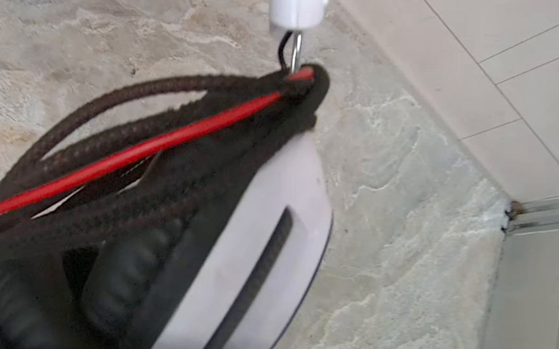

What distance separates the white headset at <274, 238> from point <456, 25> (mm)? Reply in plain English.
Estimated: 557 millimetres.
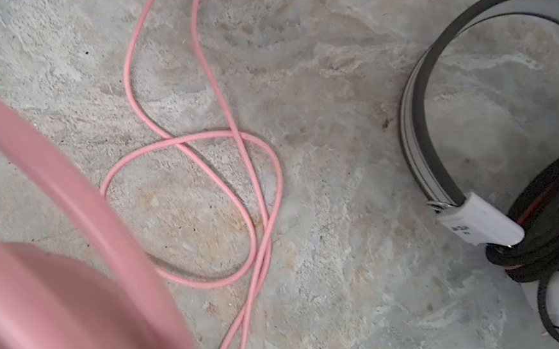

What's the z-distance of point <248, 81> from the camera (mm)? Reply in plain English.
304 millimetres from the camera.
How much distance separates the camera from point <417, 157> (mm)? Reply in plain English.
Close to 313 millimetres.
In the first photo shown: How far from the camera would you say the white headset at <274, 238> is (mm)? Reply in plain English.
115 millimetres from the camera.
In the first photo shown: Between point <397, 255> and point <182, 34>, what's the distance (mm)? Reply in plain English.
Best guess: 346 millimetres.
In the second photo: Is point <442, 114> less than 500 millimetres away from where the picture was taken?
yes
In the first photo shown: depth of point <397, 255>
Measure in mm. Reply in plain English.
Estimated at 552 millimetres.
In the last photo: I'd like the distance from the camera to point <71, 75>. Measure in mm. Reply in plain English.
Roughly 268 millimetres from the viewpoint.
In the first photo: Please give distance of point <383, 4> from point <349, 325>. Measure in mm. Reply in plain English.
The distance is about 385 millimetres.
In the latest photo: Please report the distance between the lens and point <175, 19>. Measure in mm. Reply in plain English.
291 millimetres from the camera.
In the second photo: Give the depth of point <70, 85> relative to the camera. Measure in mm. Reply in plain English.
Point <70, 85> sits about 267 millimetres away.
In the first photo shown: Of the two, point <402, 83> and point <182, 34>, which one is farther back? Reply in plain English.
It's point <402, 83>.
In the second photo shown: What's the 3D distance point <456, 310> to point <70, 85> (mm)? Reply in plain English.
306 millimetres or so.
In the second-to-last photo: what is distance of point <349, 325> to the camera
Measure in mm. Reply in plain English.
Depth: 484 millimetres.
